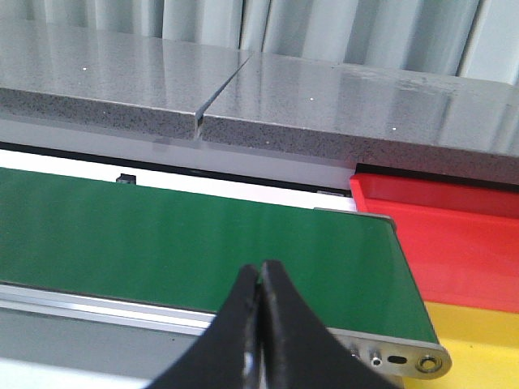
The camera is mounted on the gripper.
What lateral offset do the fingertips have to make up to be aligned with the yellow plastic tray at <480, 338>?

right 18.6 cm

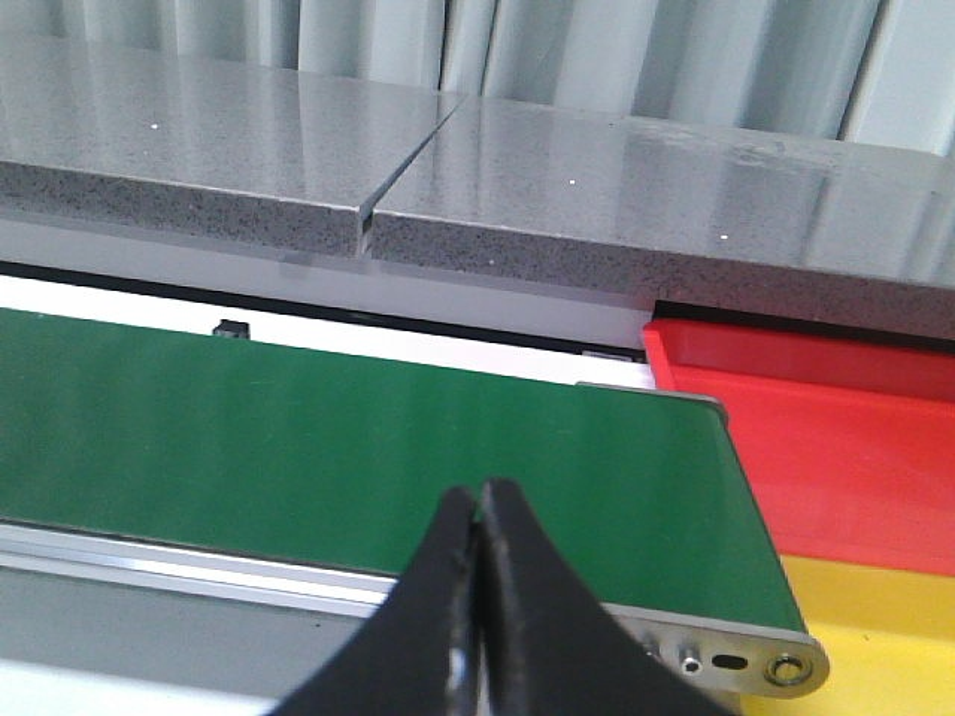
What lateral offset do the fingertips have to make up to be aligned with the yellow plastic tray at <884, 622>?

right 18.6 cm

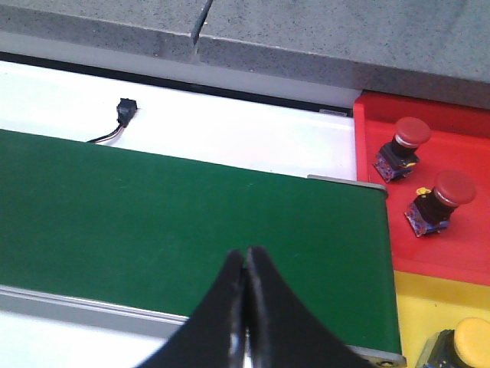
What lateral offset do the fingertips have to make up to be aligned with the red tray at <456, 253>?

right 22.1 cm

